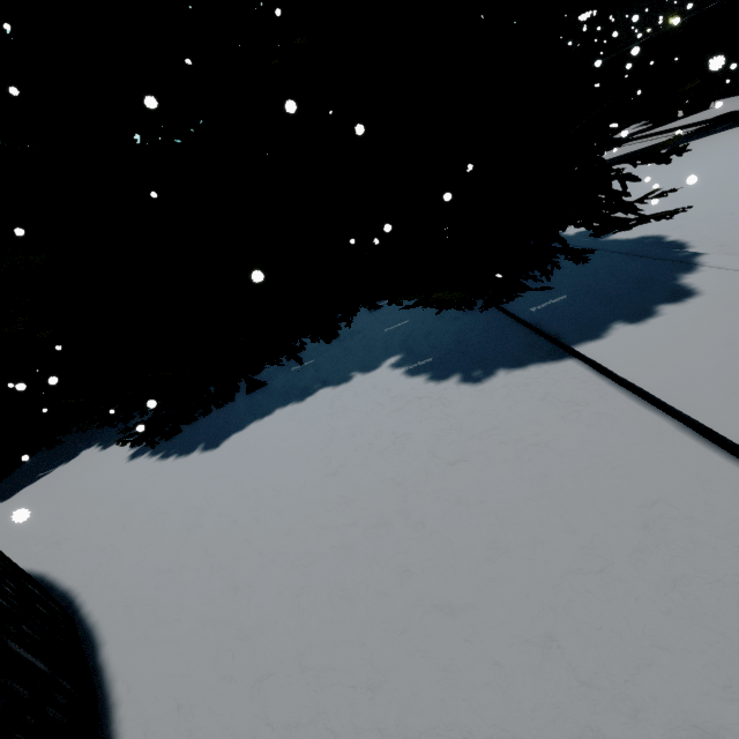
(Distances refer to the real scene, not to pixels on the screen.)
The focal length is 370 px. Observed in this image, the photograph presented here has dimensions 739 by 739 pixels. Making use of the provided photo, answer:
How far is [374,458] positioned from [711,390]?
359cm

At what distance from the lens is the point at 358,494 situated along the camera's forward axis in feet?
14.4

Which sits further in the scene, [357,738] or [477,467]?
[477,467]

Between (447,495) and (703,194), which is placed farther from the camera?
(703,194)

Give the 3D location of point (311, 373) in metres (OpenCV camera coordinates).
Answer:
(-1.36, 0.09, 8.59)

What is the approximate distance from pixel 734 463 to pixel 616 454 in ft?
2.63

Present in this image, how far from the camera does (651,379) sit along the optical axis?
154 inches

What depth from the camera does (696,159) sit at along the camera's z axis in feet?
39.6

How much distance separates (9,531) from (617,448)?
35.5ft

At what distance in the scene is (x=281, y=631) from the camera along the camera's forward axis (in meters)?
3.28

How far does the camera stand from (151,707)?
3.13 metres

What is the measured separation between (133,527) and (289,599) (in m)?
3.72

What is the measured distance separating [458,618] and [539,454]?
1.83 m

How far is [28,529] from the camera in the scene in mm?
7293

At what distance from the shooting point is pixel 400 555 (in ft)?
11.3

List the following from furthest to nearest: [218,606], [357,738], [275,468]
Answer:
[275,468], [218,606], [357,738]

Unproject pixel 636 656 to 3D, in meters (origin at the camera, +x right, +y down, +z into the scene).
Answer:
(1.60, 1.72, 2.21)

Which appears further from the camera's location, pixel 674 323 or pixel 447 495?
pixel 674 323

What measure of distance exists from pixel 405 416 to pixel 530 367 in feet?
6.27

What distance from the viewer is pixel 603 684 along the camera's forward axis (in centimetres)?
217

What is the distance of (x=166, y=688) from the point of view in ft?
10.6

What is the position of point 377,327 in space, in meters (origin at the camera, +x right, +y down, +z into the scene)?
(0.20, -1.10, 9.66)

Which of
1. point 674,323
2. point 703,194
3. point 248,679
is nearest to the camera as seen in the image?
point 248,679
